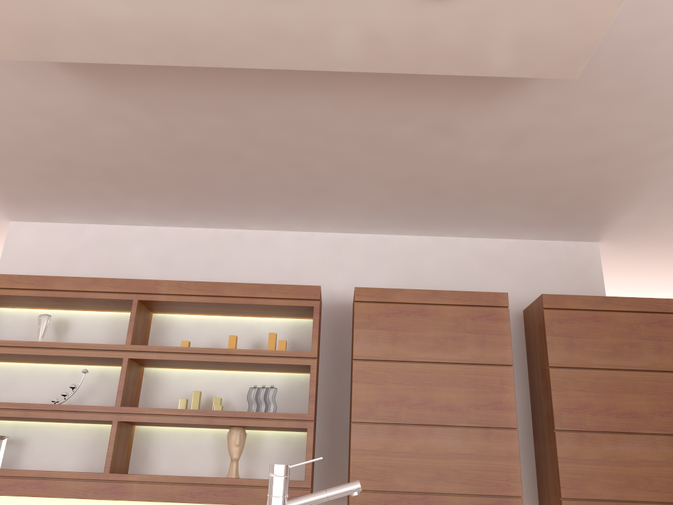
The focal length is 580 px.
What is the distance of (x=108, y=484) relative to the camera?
3032 mm

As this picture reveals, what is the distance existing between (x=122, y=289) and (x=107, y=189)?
60 centimetres

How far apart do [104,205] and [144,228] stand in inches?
13.9

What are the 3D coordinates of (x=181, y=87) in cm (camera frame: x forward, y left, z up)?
(252, 67, 71)

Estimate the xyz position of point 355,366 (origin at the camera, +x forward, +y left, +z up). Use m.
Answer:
(3.26, -0.10, -0.64)

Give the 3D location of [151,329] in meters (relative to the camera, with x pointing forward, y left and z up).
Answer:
(3.63, 1.15, -0.48)

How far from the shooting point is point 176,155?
3.06 metres

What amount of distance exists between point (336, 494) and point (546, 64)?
165 cm

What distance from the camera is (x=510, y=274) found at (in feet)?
12.6

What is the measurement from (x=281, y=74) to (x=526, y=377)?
2381 millimetres

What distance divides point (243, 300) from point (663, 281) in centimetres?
336

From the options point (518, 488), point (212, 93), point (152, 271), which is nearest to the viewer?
point (212, 93)

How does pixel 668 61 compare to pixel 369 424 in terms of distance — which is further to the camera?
pixel 369 424

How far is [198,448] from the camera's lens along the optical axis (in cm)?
338

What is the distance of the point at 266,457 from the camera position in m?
3.37

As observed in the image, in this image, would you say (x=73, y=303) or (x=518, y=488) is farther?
(x=73, y=303)

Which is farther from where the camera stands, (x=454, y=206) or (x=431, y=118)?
(x=454, y=206)

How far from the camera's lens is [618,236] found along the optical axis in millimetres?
3835

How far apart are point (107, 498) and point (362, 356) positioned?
4.99 ft

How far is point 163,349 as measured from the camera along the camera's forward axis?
10.8 ft

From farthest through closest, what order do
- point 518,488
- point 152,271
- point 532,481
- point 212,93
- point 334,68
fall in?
point 152,271
point 532,481
point 518,488
point 212,93
point 334,68

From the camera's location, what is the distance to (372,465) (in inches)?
121

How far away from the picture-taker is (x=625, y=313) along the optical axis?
3378 mm
